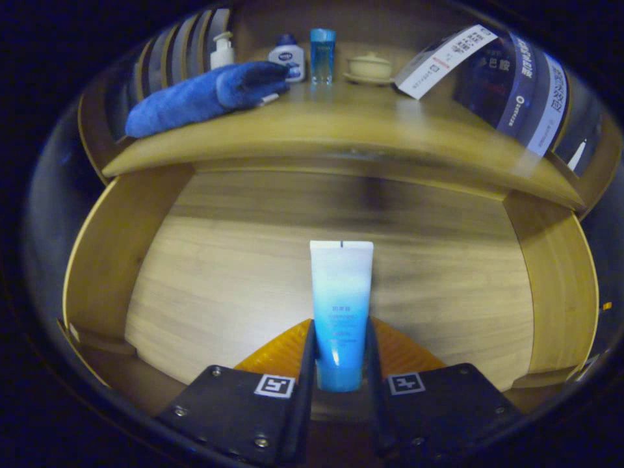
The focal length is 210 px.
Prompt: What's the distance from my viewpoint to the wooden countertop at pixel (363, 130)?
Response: Around 131 millimetres

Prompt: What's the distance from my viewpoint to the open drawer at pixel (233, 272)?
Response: Around 195 millimetres

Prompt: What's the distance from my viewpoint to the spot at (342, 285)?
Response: Around 123 millimetres

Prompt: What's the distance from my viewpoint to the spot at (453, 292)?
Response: Around 158 millimetres

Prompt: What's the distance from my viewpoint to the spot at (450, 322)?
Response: Around 141 millimetres

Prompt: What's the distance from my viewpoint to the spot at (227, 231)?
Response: Around 222 millimetres

